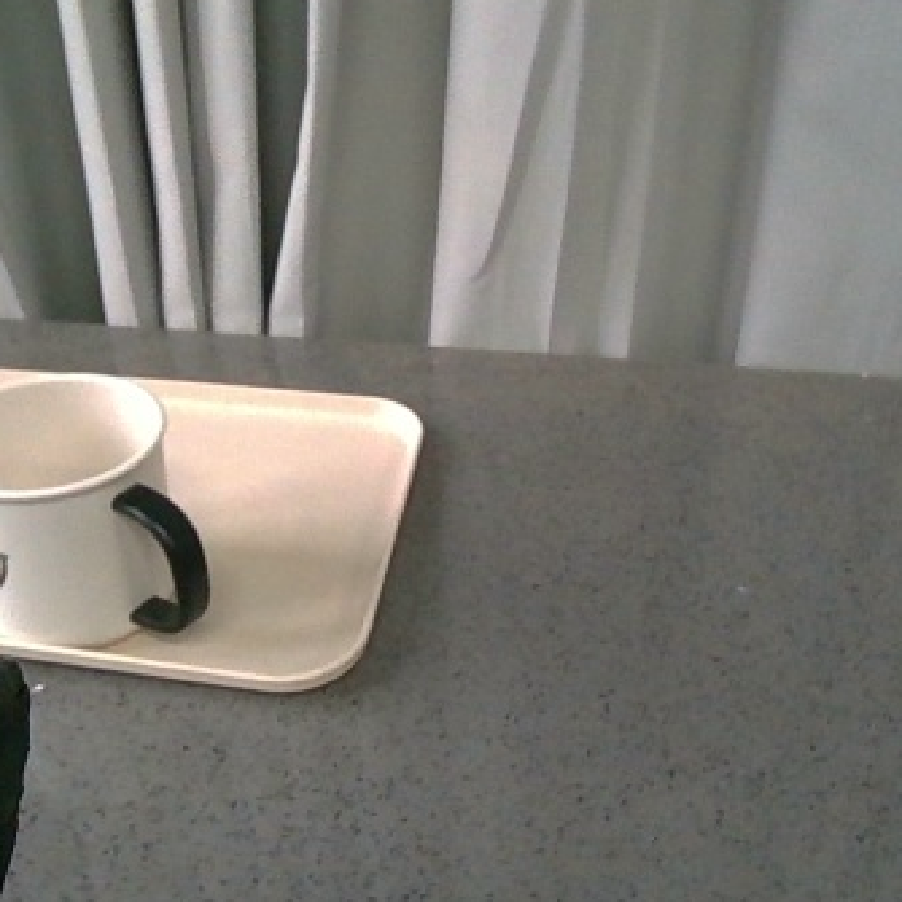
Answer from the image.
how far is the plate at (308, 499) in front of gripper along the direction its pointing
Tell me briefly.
About 0.39 m along the axis.

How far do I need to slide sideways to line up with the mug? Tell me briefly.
0.14 m to the left, approximately.

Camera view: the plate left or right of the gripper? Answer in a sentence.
That's left.

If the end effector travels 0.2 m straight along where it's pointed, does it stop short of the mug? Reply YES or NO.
YES

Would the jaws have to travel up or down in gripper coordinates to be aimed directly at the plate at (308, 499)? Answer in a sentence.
The gripper should go down.

